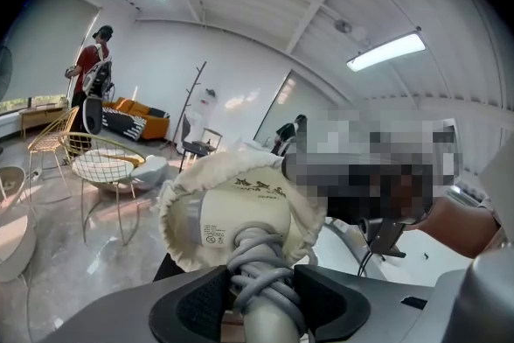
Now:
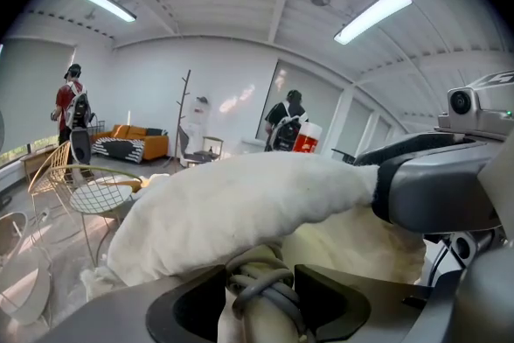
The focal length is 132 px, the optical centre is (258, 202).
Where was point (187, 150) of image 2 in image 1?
[186, 138]
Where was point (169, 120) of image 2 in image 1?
[173, 104]
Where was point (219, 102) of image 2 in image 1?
[226, 98]
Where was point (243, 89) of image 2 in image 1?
[251, 91]
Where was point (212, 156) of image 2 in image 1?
[209, 148]
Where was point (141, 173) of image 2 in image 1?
[136, 151]
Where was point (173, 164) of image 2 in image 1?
[169, 149]
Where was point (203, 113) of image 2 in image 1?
[208, 105]
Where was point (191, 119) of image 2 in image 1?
[195, 108]
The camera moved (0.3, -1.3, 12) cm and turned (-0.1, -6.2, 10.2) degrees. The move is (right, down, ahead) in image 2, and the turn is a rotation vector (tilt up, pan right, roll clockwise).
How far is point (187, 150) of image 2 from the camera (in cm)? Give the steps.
Match in image 1: (186, 138)
Lens distortion: too large to triangulate
Depth: about 223.0 cm
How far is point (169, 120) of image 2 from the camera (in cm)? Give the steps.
Match in image 1: (173, 104)
Lens distortion: too large to triangulate
Depth: about 215.9 cm
